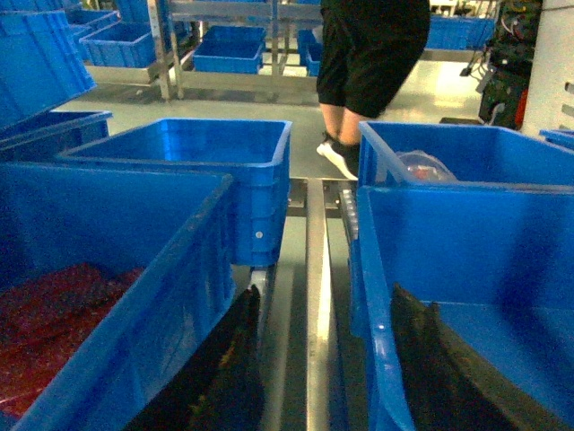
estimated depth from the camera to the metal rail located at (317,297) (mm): 503
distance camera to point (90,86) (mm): 825
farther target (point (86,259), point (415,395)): point (86,259)
